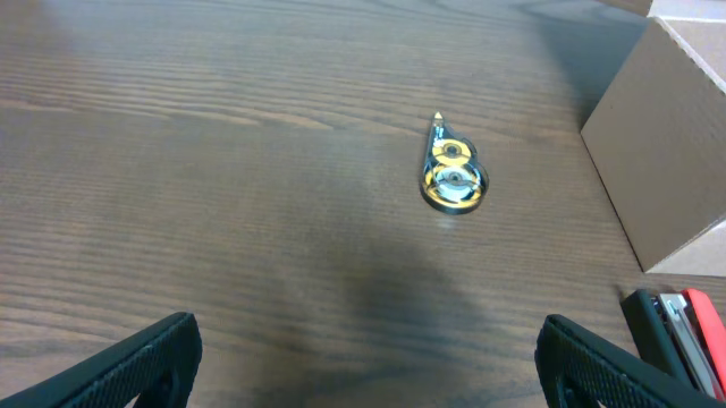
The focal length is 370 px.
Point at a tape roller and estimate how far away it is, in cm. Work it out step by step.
Pixel: (455, 180)
Edges: (424, 160), (483, 169)
Span in pixels = √((483 - 424)² + (169 - 160)²) = 60 px
Actual span ≈ 4.3 cm
Depth = focal length · actual span / span in pixels = 370 · 4.3 / 60 = 26.5 cm
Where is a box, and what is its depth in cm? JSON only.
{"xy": [653, 130], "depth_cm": 22.5}
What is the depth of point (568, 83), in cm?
35.4
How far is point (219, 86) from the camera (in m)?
0.333
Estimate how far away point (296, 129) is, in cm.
30.2
